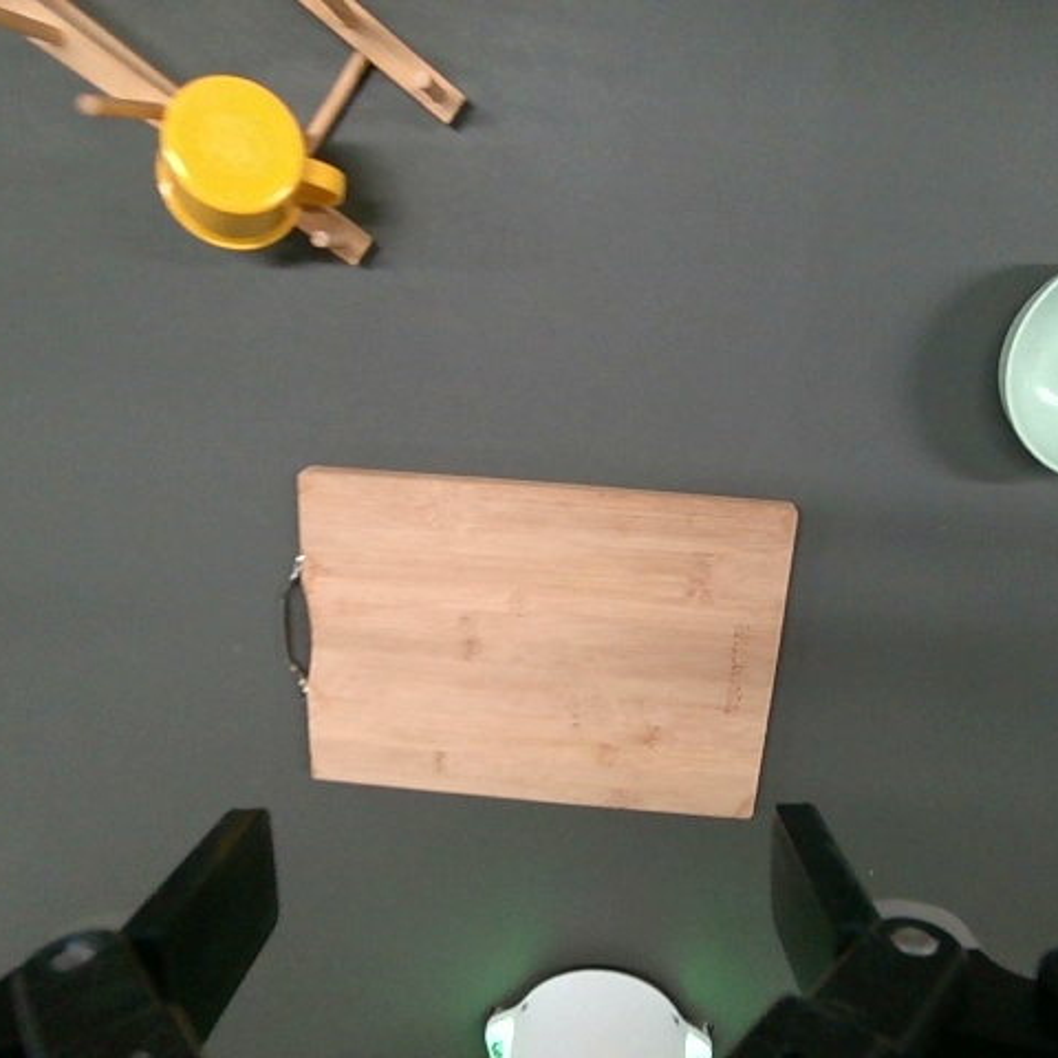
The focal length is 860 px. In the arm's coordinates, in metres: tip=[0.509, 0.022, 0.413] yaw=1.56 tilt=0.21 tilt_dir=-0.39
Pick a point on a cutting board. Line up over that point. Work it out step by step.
Cutting board: at (565, 644)
Going straight down, the gripper lands at: (611, 457)
Gap right in the picture ≈ -0.033 m
Gap up in the picture ≈ -0.129 m
Picture right, in the arm's axes = (cos(yaw), sin(yaw)) = (cos(1.56), sin(1.56)) = (0.011, 1.000)
Picture up, in the arm's axes = (-sin(yaw), cos(yaw)) = (-1.000, 0.011)
Move = gap right · picture right + gap up · picture up = -0.033 · (0.011, 1.000) + (-0.129) · (-1.000, 0.011) = (0.129, -0.034) m
New position = tip + move = (0.509, 0.022) + (0.129, -0.034) = (0.638, -0.012) m
Length of the move = √(0.129² + (-0.034)²) = 0.133 m
Already lined up (within 0.02 m)? 0.133 ≥ 0.02, so no
